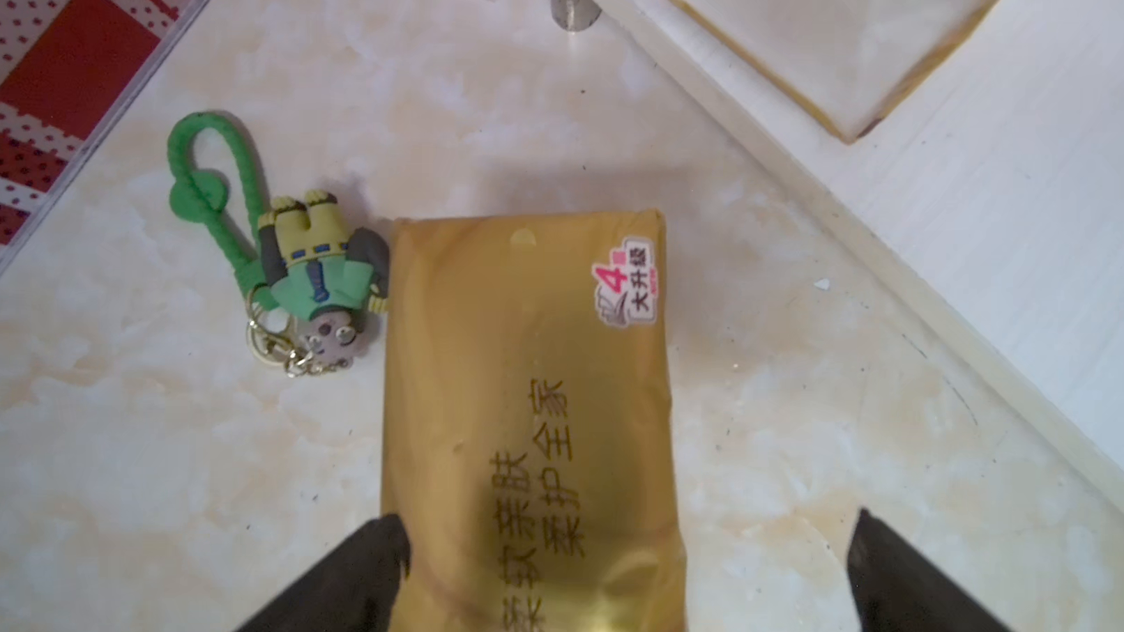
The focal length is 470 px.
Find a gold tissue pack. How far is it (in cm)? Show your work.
Pixel: (530, 490)
Endpoints: (383, 456), (671, 456)
Apparent size = 671 − 383 = 288 px
Real size ≈ 7.8 cm
Distance = focal length × real size ÷ apparent size = 470 × 7.8 ÷ 288 = 12.7 cm
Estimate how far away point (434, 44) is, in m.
0.23
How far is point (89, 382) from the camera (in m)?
0.19
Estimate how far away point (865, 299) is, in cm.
21.3
